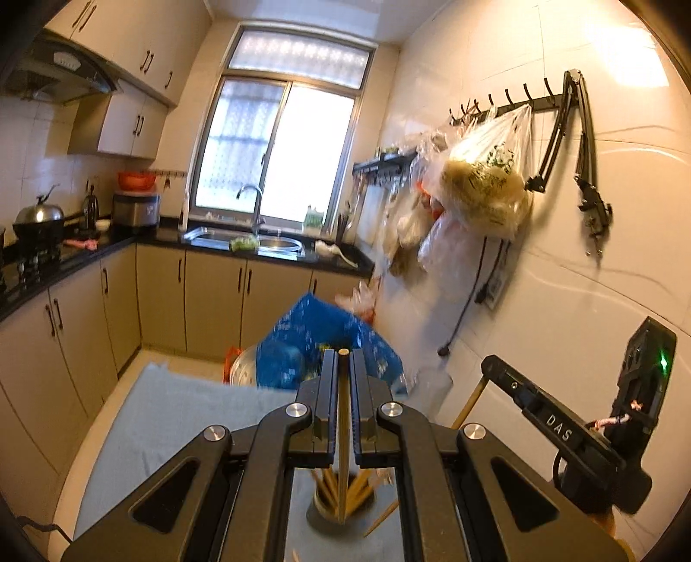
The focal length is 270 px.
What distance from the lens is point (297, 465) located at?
0.065m

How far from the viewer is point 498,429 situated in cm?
49.6

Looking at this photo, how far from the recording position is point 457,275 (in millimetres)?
701

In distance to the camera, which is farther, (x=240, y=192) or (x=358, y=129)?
(x=358, y=129)

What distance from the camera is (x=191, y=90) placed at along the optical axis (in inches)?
52.12

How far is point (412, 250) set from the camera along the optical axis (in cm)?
105.3

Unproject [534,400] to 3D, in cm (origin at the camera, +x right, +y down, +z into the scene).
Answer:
(11.1, 6.5, 11.5)

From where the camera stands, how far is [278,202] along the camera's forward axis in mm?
1890

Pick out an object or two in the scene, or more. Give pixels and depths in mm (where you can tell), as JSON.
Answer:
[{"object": "window", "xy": [277, 147]}, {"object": "faucet", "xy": [258, 216], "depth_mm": 1785}, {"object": "sink", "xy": [264, 241]}]

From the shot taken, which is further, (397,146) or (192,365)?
(192,365)

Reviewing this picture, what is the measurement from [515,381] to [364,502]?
0.872ft

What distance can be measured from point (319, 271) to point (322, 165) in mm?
926

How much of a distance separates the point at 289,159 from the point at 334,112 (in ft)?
1.701

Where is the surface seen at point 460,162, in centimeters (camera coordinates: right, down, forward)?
(25.0, -27.0, 48.7)

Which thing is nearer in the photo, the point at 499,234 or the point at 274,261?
the point at 499,234

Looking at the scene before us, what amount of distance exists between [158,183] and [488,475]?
2.202 meters

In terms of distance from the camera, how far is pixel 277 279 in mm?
1425

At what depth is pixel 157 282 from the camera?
4.213 ft
